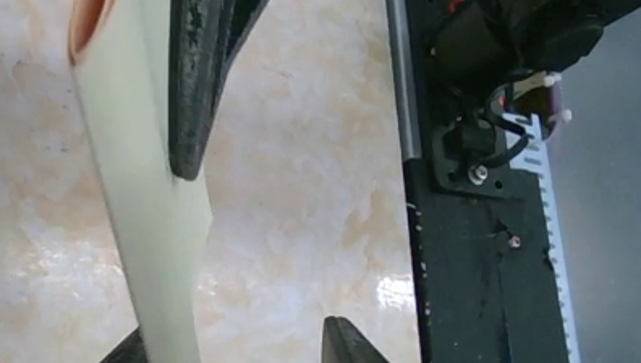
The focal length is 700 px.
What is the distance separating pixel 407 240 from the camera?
1.499 ft

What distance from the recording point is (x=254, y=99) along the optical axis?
43.5 cm

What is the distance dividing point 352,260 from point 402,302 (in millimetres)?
42

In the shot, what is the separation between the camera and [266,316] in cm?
38.5

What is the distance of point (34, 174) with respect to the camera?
0.34 metres

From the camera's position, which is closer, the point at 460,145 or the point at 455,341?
the point at 455,341

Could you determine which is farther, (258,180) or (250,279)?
(258,180)

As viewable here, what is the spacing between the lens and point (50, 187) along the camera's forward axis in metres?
0.35

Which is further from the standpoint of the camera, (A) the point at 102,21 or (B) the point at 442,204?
(B) the point at 442,204

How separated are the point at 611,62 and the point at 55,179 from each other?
0.49 metres

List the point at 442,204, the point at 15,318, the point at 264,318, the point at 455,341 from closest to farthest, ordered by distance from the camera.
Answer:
1. the point at 15,318
2. the point at 264,318
3. the point at 455,341
4. the point at 442,204

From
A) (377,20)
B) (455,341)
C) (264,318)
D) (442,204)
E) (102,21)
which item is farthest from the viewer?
(377,20)

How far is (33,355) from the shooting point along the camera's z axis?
313 millimetres

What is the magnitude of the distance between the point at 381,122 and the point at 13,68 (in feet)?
0.78

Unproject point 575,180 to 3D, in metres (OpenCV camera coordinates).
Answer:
(0.193, 0.001, 0.558)

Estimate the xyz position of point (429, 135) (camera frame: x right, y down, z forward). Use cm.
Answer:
(7.2, -3.0, 48.8)

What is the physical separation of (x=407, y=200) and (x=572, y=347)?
156 mm

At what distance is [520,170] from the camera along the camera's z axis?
52.7cm

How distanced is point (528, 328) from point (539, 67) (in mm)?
169

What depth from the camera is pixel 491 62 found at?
47.8cm

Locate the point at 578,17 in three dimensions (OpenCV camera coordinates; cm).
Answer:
(14.4, -9.2, 42.2)

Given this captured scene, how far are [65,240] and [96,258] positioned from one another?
18 mm

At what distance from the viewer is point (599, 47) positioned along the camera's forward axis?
636 mm
